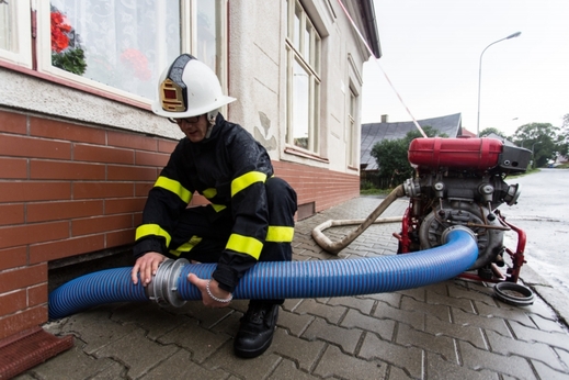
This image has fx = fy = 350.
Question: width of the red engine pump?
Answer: 0.78 meters

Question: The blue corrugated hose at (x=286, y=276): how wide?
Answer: 0.12 meters

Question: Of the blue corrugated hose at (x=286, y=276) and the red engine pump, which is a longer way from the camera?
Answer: The red engine pump

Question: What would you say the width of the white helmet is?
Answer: 0.23 meters

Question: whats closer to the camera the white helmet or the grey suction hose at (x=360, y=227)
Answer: The white helmet

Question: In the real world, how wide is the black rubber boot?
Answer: 0.12 meters

